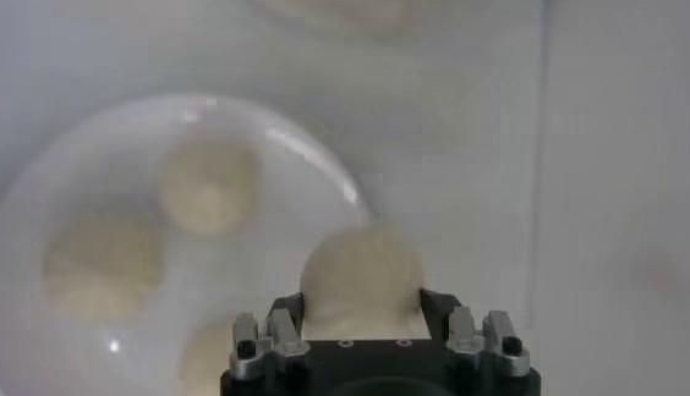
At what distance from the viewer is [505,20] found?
0.500 m

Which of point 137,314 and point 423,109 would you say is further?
point 423,109

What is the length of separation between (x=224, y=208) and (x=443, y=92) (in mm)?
274

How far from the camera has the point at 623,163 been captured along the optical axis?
1.365ft

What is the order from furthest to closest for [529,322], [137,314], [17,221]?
[529,322], [137,314], [17,221]

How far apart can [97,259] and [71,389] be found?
0.107m

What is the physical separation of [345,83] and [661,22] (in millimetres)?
323

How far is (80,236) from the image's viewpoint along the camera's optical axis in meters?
0.308

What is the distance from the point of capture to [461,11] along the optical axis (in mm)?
477

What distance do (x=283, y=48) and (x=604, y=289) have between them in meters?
0.410

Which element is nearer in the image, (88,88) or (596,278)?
(88,88)

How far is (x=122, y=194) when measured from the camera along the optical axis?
332 millimetres

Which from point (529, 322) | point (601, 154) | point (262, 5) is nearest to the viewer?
point (262, 5)

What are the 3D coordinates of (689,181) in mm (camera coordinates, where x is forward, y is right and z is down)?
(361, 313, -15)

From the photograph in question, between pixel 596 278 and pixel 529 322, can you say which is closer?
pixel 596 278

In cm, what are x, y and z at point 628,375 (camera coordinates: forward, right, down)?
(38.0, 27.5, 17.2)

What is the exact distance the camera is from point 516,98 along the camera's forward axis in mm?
499

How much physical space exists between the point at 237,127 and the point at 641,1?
1.429ft

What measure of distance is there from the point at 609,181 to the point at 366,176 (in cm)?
26.1

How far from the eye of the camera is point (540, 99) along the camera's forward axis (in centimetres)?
51.2

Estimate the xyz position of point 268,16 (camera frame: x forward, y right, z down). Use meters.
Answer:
(0.395, -0.074, -0.176)

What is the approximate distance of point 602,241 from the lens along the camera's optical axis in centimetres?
42.3

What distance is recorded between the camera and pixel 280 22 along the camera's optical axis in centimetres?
39.9
